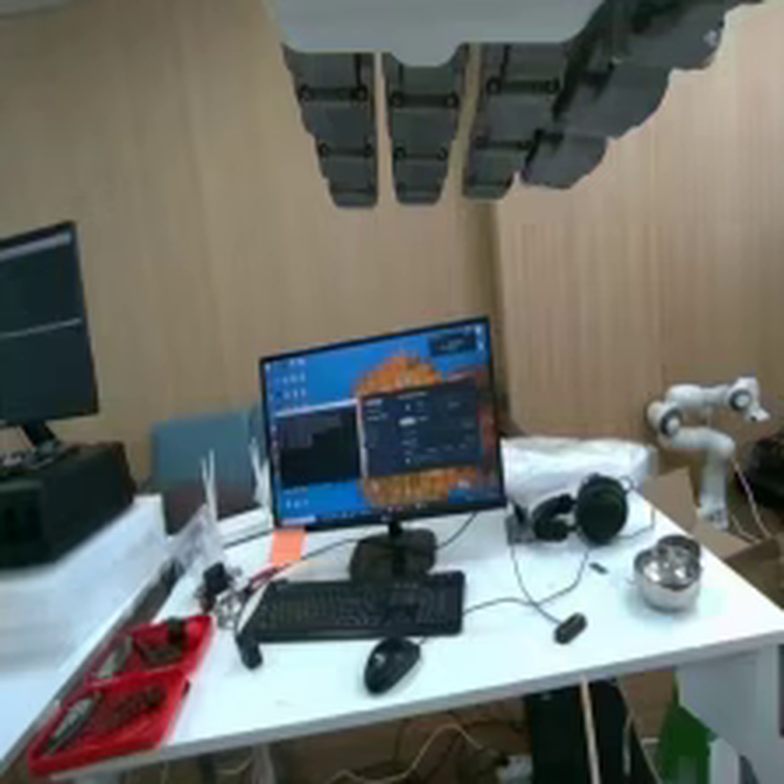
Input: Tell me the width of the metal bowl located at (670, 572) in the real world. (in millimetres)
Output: That'd be about 103 mm.
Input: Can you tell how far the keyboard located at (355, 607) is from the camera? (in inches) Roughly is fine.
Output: It's about 38 in away.
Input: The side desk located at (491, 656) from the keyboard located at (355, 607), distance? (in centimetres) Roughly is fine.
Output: Best guess: 29 cm.
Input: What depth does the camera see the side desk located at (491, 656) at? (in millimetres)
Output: I'd estimate 791 mm.
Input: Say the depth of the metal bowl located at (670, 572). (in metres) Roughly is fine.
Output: The metal bowl located at (670, 572) sits about 0.83 m away.
